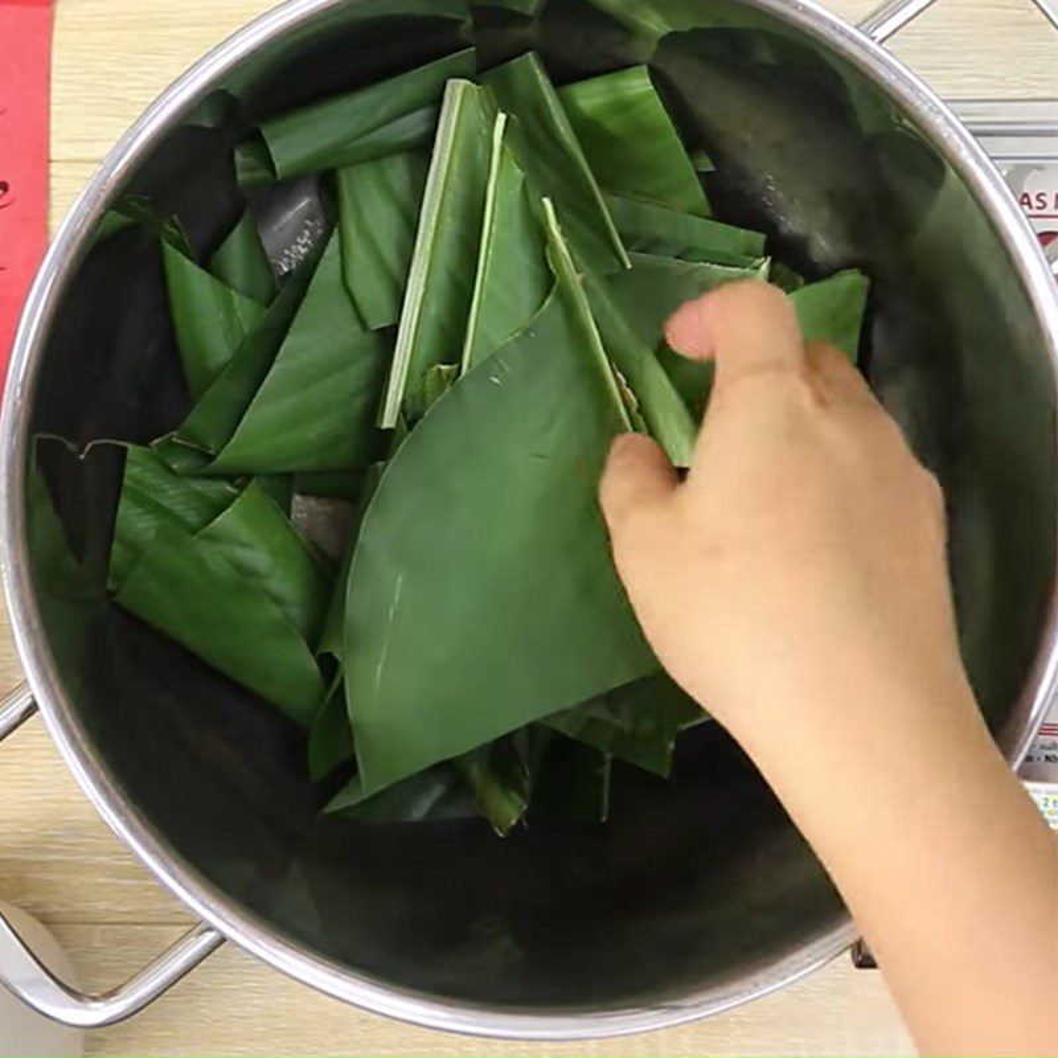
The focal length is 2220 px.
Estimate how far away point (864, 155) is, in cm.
71.1
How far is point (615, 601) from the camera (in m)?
0.705
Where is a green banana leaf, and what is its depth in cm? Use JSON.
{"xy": [476, 542], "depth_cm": 69.8}
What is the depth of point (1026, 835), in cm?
58.4
